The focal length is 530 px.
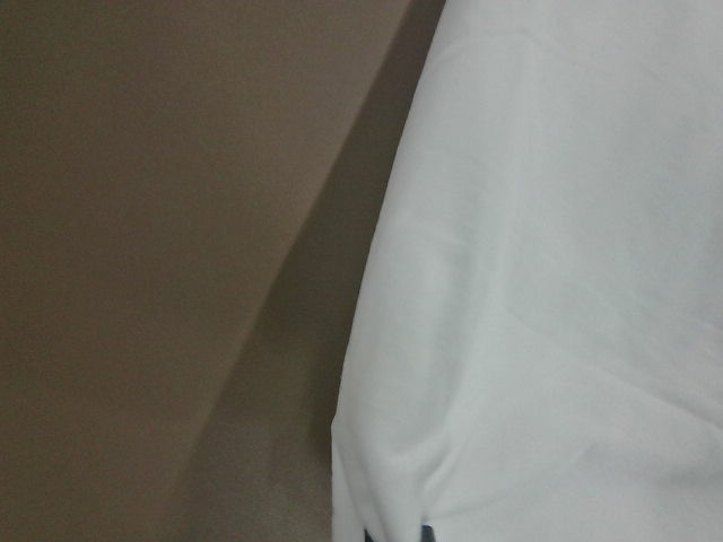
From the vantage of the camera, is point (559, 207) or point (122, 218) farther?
point (559, 207)

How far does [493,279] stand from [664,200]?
0.10 meters

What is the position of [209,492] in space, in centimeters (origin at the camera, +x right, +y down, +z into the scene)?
(-5.3, 7.7, 18.4)

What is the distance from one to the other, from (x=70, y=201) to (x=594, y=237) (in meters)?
0.20

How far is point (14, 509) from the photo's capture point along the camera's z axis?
0.17 m

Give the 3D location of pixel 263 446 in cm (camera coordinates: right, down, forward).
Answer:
(-3.5, 6.2, 18.8)

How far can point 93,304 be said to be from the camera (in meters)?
0.17

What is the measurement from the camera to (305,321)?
0.19m

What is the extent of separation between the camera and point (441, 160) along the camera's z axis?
7.16 inches

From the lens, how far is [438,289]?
0.17 metres

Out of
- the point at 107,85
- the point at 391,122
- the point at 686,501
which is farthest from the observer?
the point at 686,501

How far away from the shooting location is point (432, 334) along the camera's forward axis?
169mm

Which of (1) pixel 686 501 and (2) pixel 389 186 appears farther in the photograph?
(1) pixel 686 501

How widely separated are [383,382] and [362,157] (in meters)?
0.08

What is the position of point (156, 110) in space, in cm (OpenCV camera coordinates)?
(-6.9, -5.5, 17.5)

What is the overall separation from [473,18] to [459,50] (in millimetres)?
14

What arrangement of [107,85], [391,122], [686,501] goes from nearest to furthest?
[107,85] < [391,122] < [686,501]

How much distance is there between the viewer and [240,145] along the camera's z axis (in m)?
0.18

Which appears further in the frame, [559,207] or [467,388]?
[559,207]

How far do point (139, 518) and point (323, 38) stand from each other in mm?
179

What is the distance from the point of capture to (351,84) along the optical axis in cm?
19.1

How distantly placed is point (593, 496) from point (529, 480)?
0.03m

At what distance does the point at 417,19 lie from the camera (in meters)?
0.20
